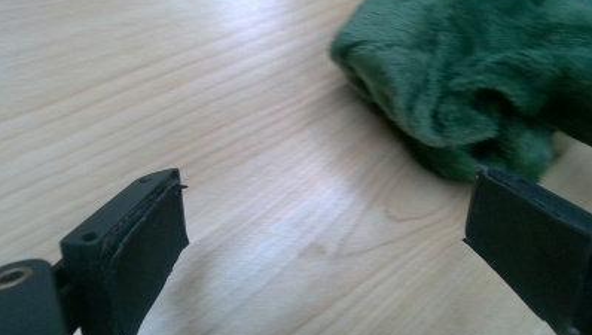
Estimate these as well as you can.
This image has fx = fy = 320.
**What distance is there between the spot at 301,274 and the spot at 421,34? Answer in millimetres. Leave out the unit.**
103

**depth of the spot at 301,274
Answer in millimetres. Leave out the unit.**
122

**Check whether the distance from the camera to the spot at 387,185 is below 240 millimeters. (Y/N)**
Y

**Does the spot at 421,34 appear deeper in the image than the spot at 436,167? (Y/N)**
N

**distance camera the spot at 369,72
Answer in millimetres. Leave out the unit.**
132

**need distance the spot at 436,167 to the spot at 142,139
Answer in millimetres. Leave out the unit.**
133

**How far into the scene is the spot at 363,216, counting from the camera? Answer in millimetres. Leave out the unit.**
137

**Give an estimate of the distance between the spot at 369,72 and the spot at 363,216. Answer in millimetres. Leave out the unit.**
60

